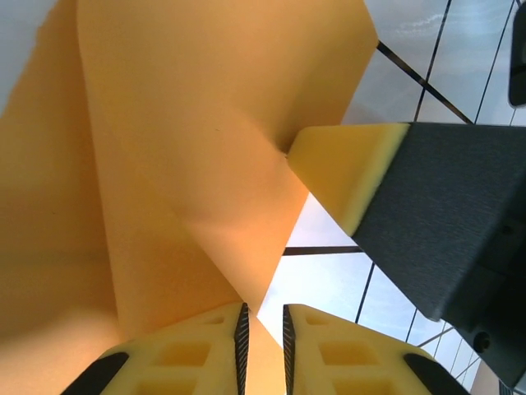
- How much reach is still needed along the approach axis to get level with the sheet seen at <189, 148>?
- 28 millimeters
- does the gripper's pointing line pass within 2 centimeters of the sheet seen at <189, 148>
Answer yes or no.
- No
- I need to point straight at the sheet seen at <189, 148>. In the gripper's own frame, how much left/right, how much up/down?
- 24 millimeters left, 42 millimeters up
